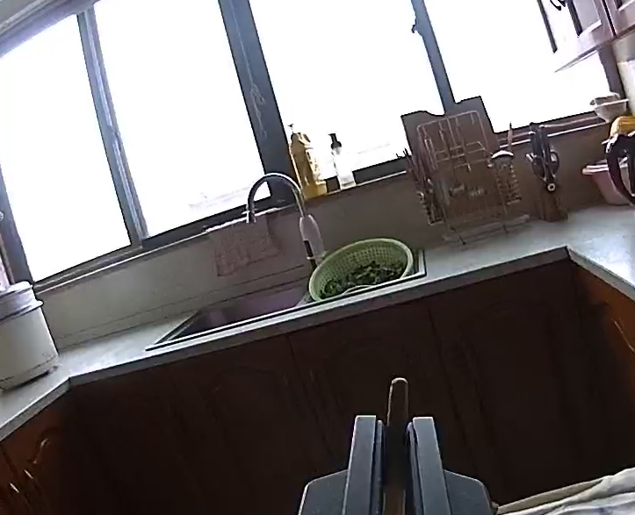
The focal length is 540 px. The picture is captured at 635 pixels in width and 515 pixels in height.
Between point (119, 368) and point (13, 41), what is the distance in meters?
1.74

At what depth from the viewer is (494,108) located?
73.86 inches

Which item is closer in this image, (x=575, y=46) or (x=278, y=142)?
(x=575, y=46)

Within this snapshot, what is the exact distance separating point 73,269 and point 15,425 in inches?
43.96

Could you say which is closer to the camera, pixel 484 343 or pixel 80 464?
pixel 484 343

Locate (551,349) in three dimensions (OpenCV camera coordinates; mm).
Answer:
(564, 222, 1214)

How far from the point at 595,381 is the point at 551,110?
1098mm

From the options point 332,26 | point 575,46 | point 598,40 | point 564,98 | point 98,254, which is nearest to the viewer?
point 598,40

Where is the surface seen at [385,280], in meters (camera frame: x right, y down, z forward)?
(0.185, 0.062, 1.477)

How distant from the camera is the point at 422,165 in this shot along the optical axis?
1.60 m

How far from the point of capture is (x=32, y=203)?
227.3 cm

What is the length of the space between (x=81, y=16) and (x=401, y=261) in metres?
1.78

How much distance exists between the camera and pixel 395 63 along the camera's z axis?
1.93 m

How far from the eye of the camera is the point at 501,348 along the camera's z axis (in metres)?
1.24

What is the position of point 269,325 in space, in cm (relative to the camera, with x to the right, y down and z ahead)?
(-12.1, 16.7, 134.2)

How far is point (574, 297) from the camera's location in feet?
3.87

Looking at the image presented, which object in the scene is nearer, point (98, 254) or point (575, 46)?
point (575, 46)

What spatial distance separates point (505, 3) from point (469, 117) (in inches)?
23.48

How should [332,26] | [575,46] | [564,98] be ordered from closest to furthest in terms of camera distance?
[575,46]
[564,98]
[332,26]

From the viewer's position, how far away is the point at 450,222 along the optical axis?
1.59 meters

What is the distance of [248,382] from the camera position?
1.38m

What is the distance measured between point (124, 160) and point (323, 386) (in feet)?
4.54

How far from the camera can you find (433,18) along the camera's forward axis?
74.01 inches
